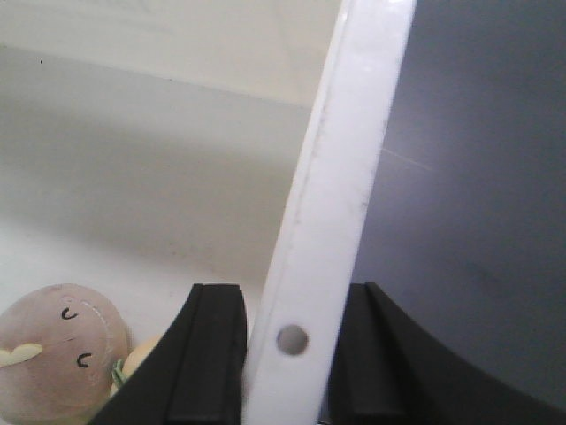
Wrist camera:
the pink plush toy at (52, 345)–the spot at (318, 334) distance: 9.0 in
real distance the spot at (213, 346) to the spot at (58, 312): 9.2 in
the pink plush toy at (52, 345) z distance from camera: 10.1 in
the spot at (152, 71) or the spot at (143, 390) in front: The spot at (143, 390)
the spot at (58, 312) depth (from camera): 10.8 in
